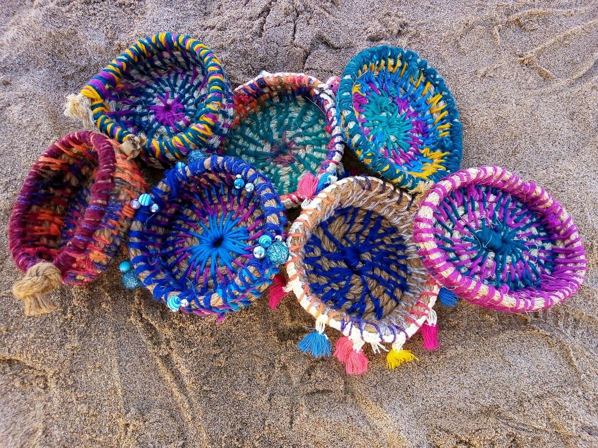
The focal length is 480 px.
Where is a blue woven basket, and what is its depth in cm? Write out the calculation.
Location: (209, 236)
Edges: (155, 297), (262, 175)
Apparent size = √((262 − 155)² + (297 − 175)²) = 162 px
Physical size ≈ 14.3 cm
Depth = focal length × physical size / apparent size = 480 × 14.3 / 162 = 42.4 cm
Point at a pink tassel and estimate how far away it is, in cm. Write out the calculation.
Location: (350, 356)
Edges: (338, 340), (364, 373)
Apparent size = √((364 − 338)² + (373 − 340)²) = 42 px
Physical size ≈ 3.4 cm
Depth = focal length × physical size / apparent size = 480 × 3.4 / 42 = 38.9 cm
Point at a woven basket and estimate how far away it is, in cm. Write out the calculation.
Location: (360, 271)
Edges: (346, 178), (365, 368)
Apparent size = √((365 − 346)² + (368 − 178)²) = 191 px
Physical size ≈ 17.4 cm
Depth = focal length × physical size / apparent size = 480 × 17.4 / 191 = 43.7 cm
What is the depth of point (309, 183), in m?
0.408
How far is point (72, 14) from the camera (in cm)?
54.0
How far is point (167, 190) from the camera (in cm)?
42.1
